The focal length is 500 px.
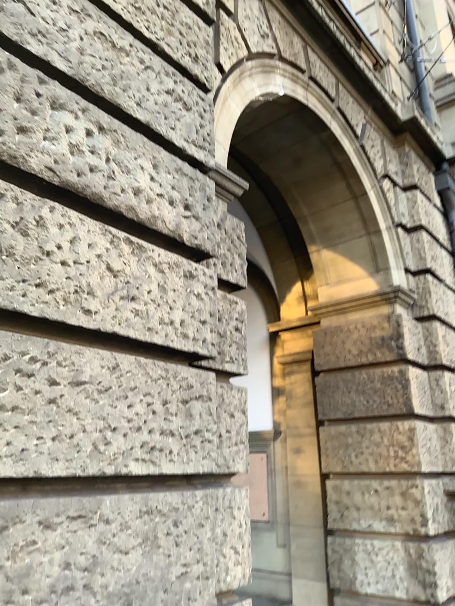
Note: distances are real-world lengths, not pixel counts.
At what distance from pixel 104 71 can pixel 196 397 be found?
147 cm

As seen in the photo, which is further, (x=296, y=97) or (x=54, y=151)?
(x=296, y=97)

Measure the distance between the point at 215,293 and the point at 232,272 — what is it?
341mm

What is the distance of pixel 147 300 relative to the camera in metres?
2.08

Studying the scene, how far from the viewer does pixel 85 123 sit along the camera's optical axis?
2027mm

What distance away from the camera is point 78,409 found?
1.73 meters

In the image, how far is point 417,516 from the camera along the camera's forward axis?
445 cm

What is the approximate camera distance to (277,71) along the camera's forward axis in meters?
3.95

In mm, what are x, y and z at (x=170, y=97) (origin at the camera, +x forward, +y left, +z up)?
(2525, 280, 1000)

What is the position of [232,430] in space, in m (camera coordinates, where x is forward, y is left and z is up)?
(2.54, -0.03, -0.68)

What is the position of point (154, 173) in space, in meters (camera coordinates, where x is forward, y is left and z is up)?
(2.28, 0.33, 0.56)

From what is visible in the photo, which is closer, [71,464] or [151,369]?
[71,464]

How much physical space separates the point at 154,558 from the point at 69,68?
6.29 ft

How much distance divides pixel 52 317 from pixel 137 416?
20.0 inches

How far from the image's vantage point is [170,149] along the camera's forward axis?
2438mm

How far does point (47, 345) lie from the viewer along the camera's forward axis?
5.51 ft

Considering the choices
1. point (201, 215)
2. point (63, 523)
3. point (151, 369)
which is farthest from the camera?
point (201, 215)

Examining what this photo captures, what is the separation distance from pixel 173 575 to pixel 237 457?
74 cm

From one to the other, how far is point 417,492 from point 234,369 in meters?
2.77

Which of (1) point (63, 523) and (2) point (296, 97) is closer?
(1) point (63, 523)

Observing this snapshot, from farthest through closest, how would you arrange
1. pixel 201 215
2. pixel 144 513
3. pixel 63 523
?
pixel 201 215
pixel 144 513
pixel 63 523

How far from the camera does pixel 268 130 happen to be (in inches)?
182

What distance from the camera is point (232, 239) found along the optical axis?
115 inches
